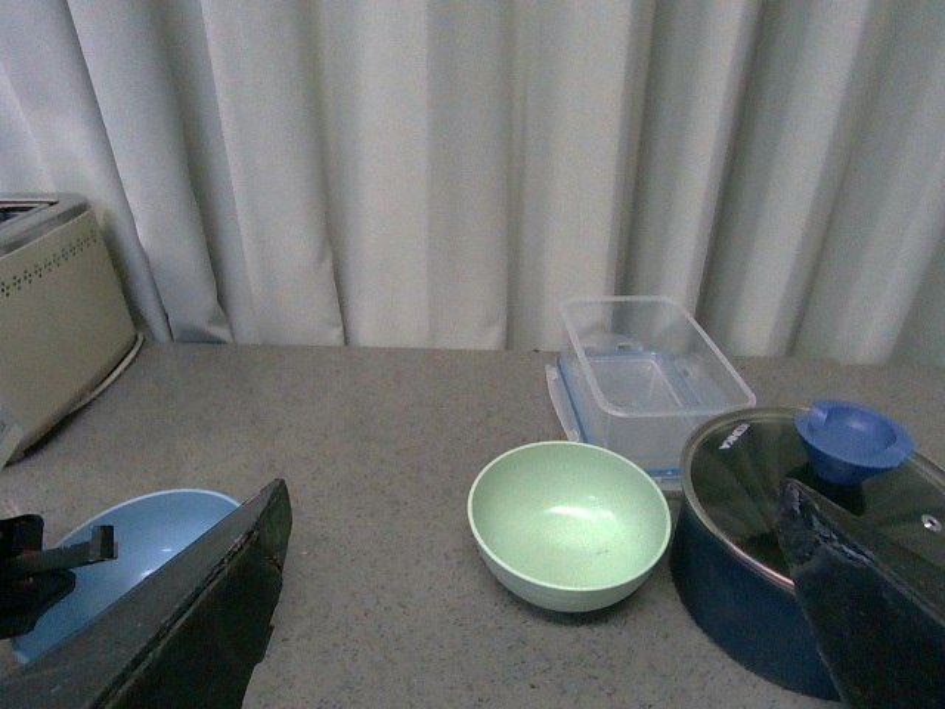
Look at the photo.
Imagine arms parked at each side of the frame. Which arm, left or right, would need to stretch more to reach the blue bowl at (155, 525)? Format: JSON
=> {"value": "right"}
Which of the image's two halves, left or right, should you print if you want the part of the blue bowl at (155, 525) out of the print? Format: JSON
=> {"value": "right"}
